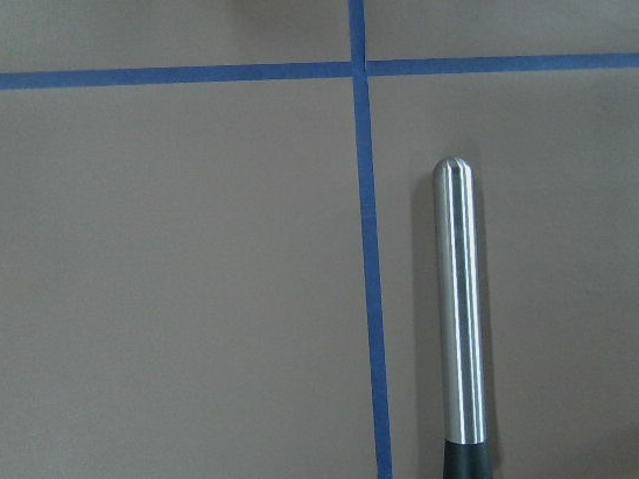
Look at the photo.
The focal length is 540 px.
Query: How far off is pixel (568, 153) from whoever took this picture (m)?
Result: 0.354 m
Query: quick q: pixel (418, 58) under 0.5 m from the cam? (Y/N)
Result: Y
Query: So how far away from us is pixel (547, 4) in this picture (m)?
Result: 0.355 m
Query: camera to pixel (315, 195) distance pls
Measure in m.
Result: 0.342 m
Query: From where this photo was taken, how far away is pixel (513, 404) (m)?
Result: 0.347 m
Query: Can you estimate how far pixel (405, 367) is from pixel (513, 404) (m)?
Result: 0.076 m
